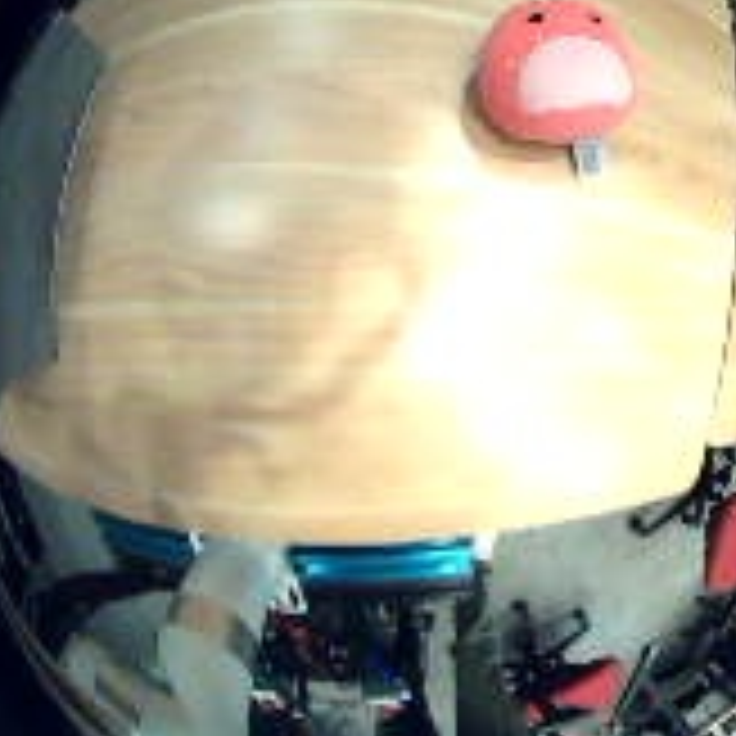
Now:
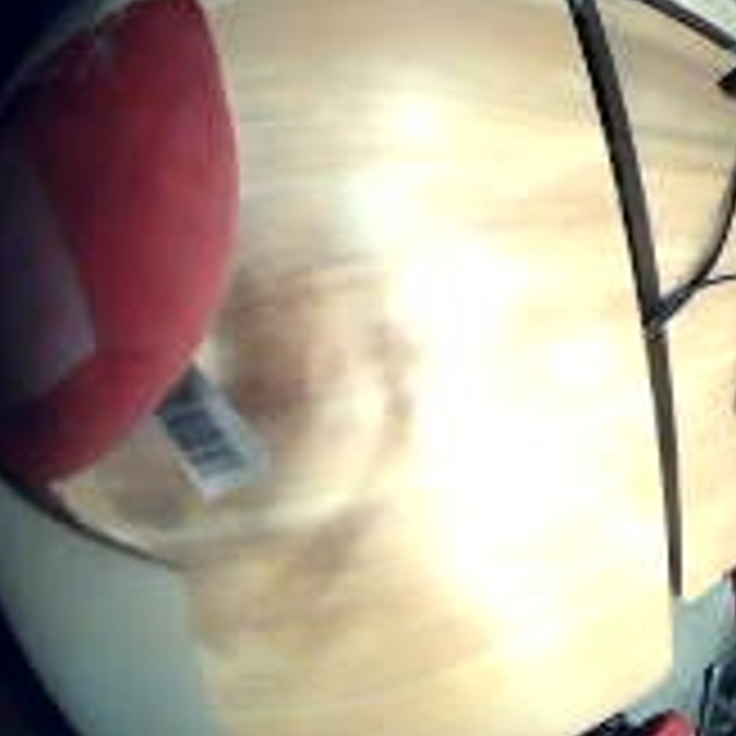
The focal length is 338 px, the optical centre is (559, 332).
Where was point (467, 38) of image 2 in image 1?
[685, 32]
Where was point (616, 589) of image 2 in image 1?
[692, 357]
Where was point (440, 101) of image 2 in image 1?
[672, 59]
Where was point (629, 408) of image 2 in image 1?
[723, 244]
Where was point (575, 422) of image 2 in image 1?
[699, 233]
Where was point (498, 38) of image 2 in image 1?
[698, 38]
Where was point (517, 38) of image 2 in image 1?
[706, 41]
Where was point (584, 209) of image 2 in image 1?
[723, 137]
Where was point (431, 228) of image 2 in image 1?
[662, 112]
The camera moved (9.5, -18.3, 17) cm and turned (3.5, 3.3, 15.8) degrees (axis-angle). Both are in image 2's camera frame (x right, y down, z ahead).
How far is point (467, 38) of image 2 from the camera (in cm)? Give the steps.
Same point in image 1: (685, 32)
Lens distortion: too large to triangulate
Depth by eye ≈ 17.7 cm
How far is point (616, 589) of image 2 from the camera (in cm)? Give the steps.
Same point in image 1: (692, 357)
Lens distortion: too large to triangulate
Depth by eye ≈ 21.8 cm
